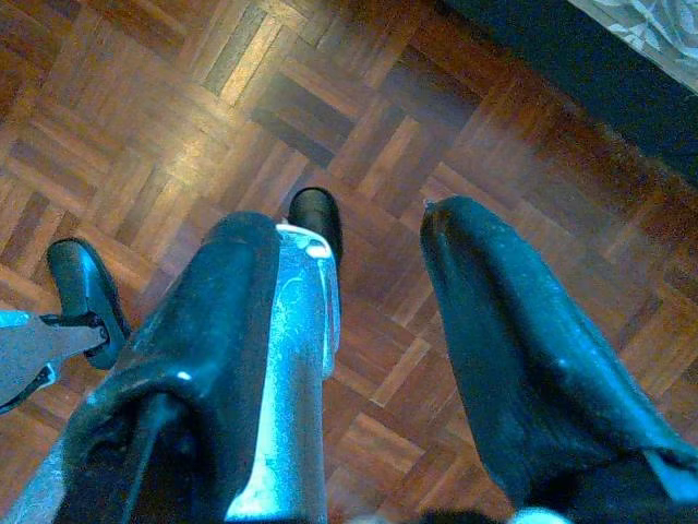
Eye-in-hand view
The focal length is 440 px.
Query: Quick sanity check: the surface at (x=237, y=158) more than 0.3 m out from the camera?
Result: yes
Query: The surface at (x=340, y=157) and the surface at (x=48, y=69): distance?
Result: 0.414 m
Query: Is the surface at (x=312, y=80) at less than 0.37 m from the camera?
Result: no
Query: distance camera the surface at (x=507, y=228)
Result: 0.076 m
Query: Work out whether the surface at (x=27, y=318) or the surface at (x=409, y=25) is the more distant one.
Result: the surface at (x=409, y=25)
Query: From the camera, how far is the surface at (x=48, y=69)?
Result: 0.585 m
